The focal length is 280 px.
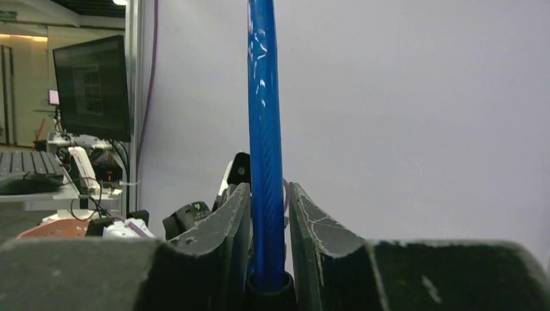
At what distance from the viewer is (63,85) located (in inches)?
26.59

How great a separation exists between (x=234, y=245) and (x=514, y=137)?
76.0 cm

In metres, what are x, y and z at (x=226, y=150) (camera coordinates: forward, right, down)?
(0.685, -0.115, -0.014)

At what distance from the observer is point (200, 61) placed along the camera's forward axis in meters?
0.665

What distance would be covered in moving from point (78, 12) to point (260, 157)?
18.265 feet

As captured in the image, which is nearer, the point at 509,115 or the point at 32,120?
the point at 509,115

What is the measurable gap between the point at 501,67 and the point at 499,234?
0.375 metres

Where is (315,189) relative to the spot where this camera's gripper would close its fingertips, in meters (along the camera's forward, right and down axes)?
(0.526, 0.102, 0.063)

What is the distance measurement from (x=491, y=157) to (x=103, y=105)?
2.808ft

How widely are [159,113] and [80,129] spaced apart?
184mm

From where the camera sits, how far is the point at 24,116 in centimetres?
390.2

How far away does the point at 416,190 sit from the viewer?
65.0 cm

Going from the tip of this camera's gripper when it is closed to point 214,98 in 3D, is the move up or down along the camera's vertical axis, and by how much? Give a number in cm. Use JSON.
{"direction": "up", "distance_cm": 15.7}

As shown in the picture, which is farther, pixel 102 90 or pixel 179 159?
pixel 179 159

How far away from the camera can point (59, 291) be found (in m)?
0.031

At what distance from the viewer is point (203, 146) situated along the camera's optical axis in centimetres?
69.0

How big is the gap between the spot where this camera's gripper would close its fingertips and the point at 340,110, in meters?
0.534

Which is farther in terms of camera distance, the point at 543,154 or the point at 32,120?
the point at 32,120

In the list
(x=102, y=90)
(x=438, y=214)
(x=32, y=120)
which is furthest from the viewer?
(x=32, y=120)

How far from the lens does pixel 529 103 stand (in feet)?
1.968

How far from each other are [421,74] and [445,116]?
10.9 centimetres

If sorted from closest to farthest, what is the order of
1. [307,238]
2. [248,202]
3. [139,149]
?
1. [307,238]
2. [248,202]
3. [139,149]

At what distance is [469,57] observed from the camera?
601mm

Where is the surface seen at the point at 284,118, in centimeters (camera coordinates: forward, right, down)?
(66.4, 2.5, -8.9)

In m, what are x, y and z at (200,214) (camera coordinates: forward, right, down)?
(0.341, -0.089, 0.070)

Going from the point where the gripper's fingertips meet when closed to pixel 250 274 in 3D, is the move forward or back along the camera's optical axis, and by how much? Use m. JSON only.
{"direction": "back", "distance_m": 0.033}

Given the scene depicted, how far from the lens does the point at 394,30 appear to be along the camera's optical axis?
61.1 centimetres
